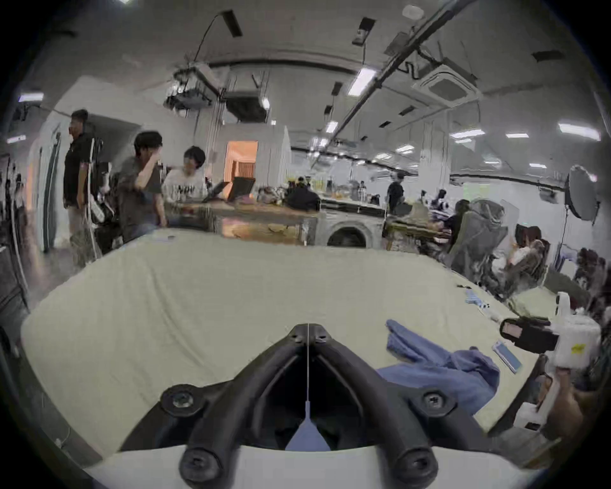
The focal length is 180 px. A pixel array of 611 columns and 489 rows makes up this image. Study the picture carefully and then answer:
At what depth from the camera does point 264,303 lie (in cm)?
46.8

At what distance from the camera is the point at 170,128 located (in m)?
3.431

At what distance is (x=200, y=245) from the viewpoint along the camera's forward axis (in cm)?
73.9

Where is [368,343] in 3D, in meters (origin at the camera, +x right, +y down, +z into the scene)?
(0.153, 0.237, 0.381)

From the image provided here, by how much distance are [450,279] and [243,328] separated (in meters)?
1.078

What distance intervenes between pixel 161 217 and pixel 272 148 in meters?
5.398

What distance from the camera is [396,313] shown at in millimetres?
505

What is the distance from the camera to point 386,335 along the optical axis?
0.410 metres

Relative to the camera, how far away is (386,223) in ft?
4.958

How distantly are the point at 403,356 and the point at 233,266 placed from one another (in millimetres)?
607

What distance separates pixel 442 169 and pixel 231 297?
7.530m

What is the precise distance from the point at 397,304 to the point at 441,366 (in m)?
0.275

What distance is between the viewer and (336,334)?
15.74 inches

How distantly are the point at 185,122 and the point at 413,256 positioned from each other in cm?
655.0

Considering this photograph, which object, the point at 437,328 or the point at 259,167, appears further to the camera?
the point at 259,167

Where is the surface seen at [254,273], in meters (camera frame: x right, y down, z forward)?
(-0.180, 0.098, 0.612)

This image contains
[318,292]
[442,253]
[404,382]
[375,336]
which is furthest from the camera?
[442,253]

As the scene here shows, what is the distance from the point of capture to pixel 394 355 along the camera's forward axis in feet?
1.131

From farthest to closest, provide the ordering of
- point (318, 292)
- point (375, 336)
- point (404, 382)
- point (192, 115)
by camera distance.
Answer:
point (192, 115) > point (318, 292) > point (375, 336) > point (404, 382)

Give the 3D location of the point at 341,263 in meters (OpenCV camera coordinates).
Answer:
(0.166, 0.085, 0.836)

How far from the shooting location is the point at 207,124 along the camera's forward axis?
4.400 meters

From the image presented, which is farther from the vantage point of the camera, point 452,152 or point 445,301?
point 452,152

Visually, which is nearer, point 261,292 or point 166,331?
point 166,331
